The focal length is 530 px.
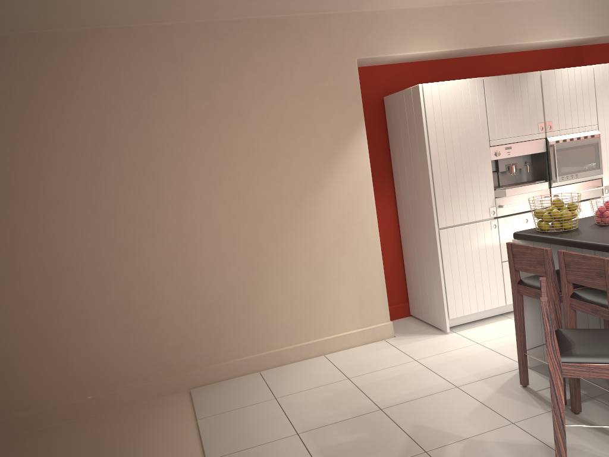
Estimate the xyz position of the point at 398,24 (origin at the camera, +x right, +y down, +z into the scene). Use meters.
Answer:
(0.86, -1.83, 4.81)

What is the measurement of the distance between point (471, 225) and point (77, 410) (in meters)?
3.72

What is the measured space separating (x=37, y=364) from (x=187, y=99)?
241 cm

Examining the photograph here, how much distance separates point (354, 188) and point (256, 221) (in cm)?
95

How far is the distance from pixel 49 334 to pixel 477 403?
127 inches

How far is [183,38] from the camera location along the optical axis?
168 inches

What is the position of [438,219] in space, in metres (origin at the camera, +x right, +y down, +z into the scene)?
(1.20, -0.05, 4.74)

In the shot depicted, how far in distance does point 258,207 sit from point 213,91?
1041 mm

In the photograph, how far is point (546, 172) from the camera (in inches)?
200

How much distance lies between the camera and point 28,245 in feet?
13.3

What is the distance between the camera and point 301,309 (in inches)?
186

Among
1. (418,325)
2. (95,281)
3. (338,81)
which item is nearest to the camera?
(95,281)

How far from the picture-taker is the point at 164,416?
160 inches

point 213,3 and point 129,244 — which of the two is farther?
point 129,244

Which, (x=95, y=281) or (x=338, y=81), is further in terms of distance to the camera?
(x=338, y=81)

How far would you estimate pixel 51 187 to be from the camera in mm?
4069

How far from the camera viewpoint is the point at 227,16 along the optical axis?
431cm

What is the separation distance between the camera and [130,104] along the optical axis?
13.7 ft

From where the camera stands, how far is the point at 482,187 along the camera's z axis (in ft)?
15.9

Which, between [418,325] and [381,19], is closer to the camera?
[381,19]

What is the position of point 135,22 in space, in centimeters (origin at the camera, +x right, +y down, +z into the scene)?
(-131, -158, 410)

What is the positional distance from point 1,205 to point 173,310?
5.02ft

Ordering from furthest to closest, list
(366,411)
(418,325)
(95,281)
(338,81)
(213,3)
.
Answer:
1. (418,325)
2. (338,81)
3. (95,281)
4. (213,3)
5. (366,411)
